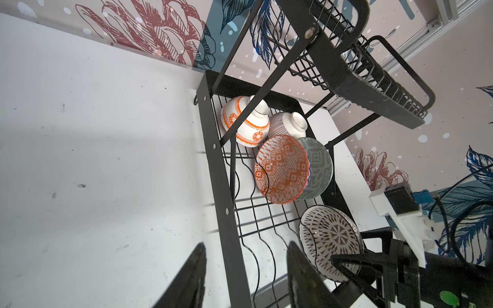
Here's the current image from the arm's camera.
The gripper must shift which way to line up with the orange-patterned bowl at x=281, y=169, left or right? Right, no doubt.
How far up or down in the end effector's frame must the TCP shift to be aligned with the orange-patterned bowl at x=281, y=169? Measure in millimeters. It's 106 mm down.
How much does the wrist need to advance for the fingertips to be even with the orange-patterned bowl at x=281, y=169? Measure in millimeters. 241 mm ahead.
